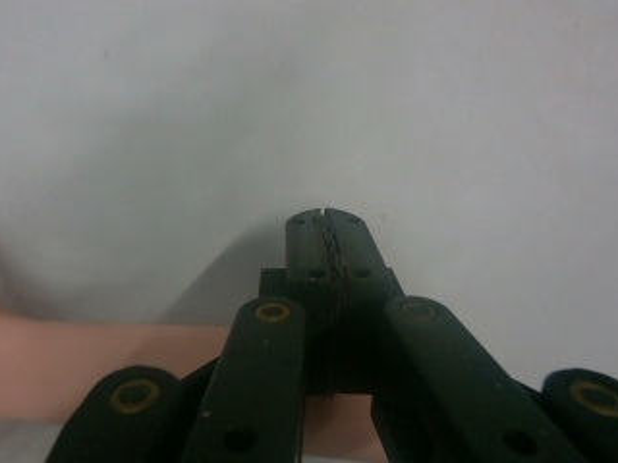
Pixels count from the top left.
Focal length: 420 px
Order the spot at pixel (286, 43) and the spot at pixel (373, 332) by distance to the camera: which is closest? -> The spot at pixel (373, 332).
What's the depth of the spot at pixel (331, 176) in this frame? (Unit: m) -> 0.126 m.
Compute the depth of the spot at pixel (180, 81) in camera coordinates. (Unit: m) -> 0.124 m.
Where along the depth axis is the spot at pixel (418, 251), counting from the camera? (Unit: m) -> 0.126 m.
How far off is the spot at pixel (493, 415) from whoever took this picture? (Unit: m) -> 0.049 m.
